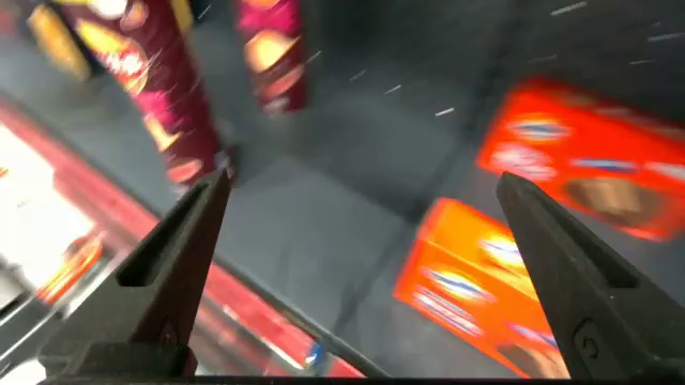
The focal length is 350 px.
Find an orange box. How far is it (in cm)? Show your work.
Location: (581, 165)
Endpoints: (574, 207), (619, 105)
Size in pixels = sqrt((619 - 574)^2 + (207 - 105)^2) = 111 px
Actual size: about 11.0 cm
Depth = focal length * actual size / size in pixels = 350 * 11.0 / 111 = 34.7 cm
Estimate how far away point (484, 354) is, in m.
0.272
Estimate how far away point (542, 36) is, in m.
0.345
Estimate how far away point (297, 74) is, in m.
0.406
